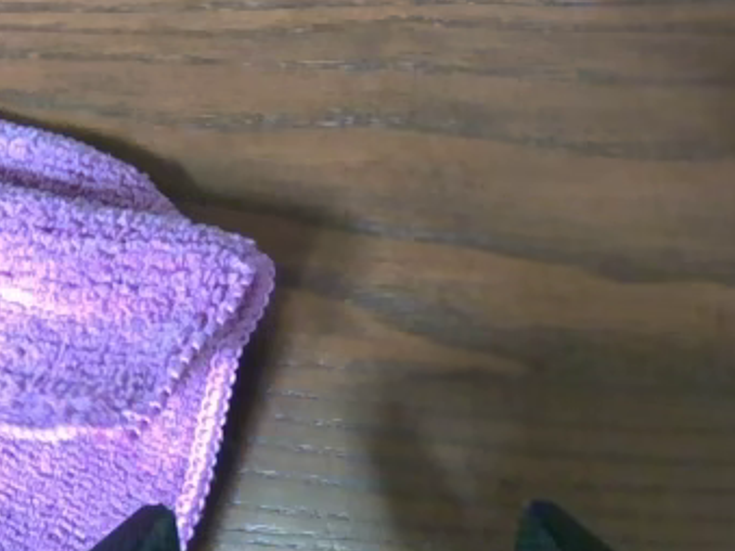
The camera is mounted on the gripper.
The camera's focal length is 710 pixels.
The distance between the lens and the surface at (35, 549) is 5.4 inches.
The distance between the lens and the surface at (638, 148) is 5.7 inches.
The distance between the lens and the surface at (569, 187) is 5.7 inches.
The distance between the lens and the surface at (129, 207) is 6.1 inches.
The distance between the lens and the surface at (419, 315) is 5.6 inches.
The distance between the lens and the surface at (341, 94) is 6.3 inches.
